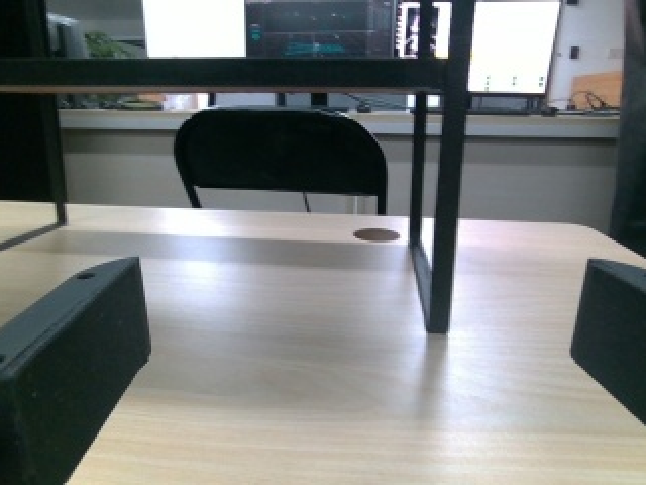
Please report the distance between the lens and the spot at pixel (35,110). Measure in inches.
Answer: 53.2 in.
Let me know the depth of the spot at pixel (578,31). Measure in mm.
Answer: 3556 mm.
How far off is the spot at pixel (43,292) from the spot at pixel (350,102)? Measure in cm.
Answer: 165.6 cm.
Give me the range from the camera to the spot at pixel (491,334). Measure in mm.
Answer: 297 mm.
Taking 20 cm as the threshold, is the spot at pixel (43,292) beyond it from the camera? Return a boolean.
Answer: True
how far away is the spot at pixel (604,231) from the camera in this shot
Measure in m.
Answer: 1.476 m.
